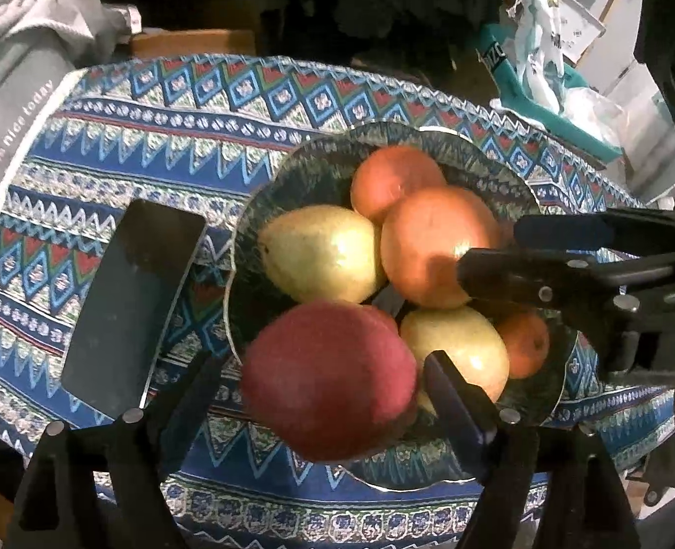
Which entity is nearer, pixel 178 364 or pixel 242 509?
pixel 242 509

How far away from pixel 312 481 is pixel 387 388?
0.12 metres

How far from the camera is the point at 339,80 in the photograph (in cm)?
24.1

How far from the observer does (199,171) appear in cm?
21.5

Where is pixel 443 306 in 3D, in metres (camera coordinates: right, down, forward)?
(0.053, 0.016, 0.145)

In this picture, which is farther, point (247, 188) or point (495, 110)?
point (495, 110)

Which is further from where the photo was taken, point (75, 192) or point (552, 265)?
point (75, 192)

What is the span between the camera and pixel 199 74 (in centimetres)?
22.0

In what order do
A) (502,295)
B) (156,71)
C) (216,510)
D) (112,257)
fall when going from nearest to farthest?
(502,295)
(216,510)
(112,257)
(156,71)

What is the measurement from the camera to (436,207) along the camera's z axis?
13.4 cm

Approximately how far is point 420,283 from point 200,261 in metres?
0.15

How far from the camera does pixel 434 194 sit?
0.14 metres

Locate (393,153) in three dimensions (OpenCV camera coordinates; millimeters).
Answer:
(37, -78, 183)

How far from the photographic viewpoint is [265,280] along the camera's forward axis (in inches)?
6.55

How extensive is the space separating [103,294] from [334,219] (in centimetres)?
17.0

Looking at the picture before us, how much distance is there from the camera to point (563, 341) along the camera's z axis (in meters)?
0.17

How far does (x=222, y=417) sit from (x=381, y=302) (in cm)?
12.1

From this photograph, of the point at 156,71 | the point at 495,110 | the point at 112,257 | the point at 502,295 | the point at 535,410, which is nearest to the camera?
the point at 502,295

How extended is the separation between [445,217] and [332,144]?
10.0cm

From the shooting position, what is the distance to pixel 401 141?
0.664ft

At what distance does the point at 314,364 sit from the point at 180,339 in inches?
5.67

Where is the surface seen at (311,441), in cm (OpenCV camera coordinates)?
(-0.7, 4.7, 7.6)

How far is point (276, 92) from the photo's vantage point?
0.765ft
